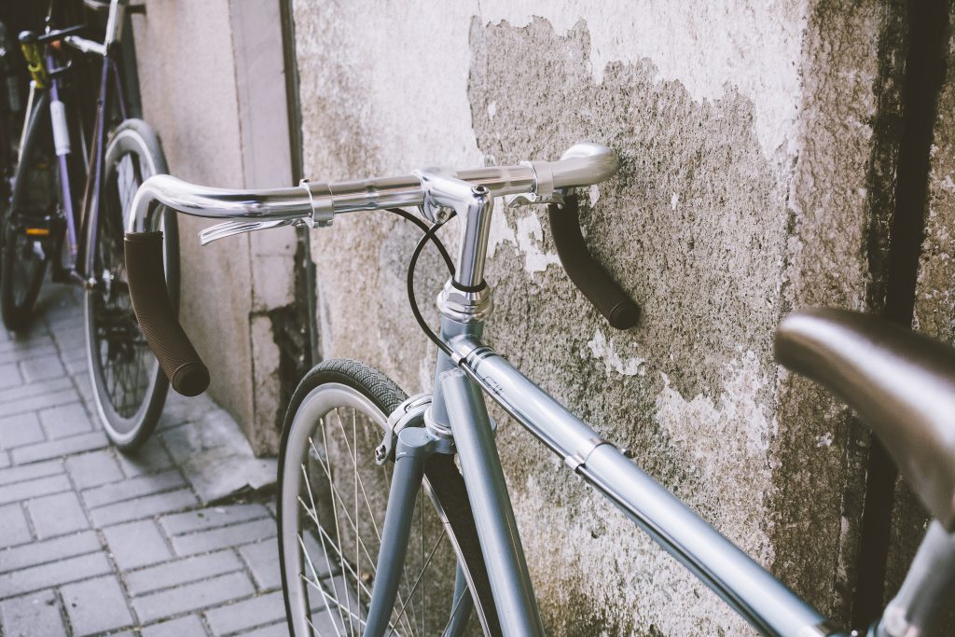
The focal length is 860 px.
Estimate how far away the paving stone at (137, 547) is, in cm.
305.3
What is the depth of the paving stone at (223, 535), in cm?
313.1
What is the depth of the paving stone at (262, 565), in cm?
300.2
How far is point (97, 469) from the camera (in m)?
3.535
